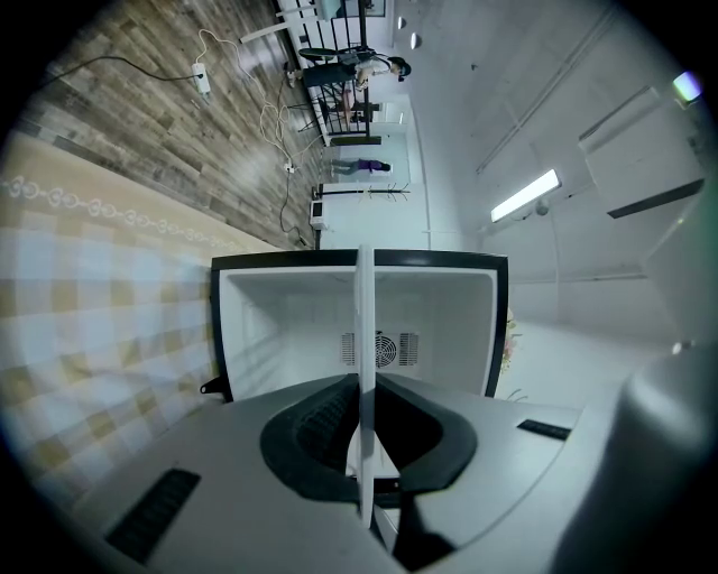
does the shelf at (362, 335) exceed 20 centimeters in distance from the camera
Nope
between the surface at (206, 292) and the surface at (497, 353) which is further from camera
surface at (206, 292)
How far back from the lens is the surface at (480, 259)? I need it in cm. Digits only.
19.9
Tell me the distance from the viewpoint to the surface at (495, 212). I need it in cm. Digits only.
219.1
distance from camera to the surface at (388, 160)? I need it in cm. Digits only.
306.9
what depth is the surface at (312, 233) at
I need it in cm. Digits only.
285.3
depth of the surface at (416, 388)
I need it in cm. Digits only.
8.0
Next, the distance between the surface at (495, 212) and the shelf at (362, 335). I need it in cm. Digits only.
327.1
